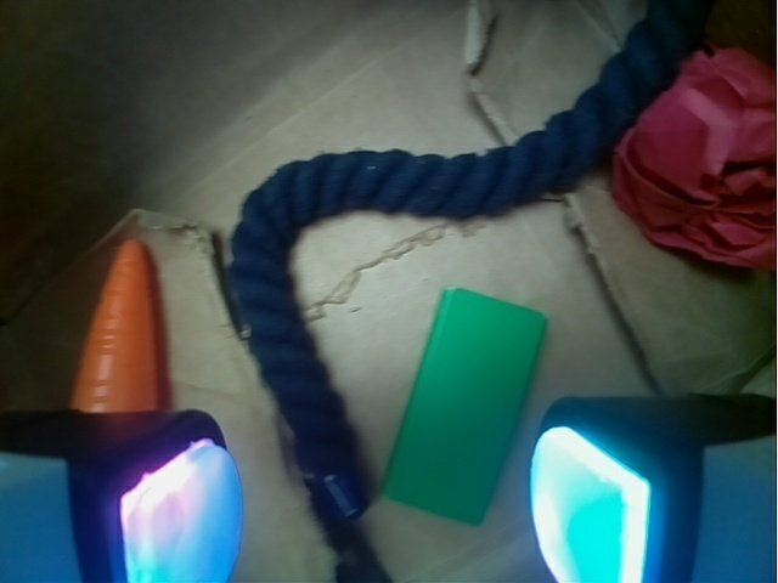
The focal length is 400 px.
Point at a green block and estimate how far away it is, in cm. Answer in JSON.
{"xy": [452, 446], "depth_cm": 10.8}
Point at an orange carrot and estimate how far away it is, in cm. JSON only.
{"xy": [117, 379], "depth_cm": 12.1}
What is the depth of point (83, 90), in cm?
11.5
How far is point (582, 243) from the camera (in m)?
0.12
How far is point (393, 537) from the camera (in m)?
0.12
